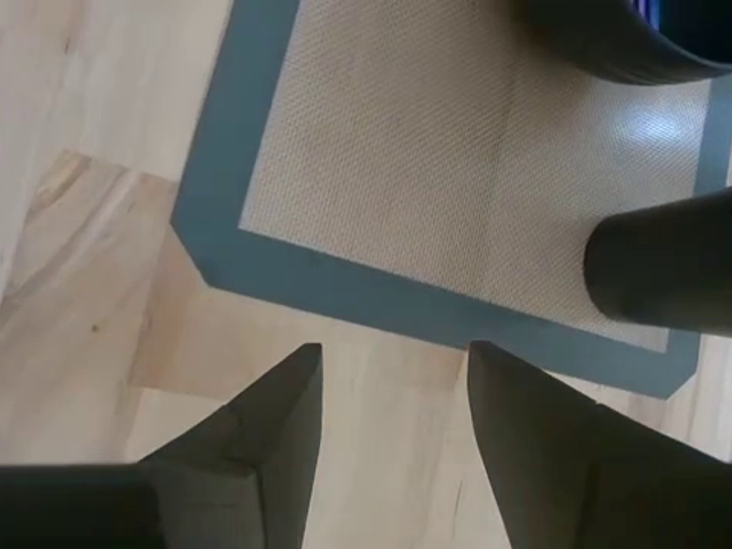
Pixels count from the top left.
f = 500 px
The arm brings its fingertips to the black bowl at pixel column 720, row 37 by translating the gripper 16.2 cm right, 8.1 cm up and 16.1 cm forward.
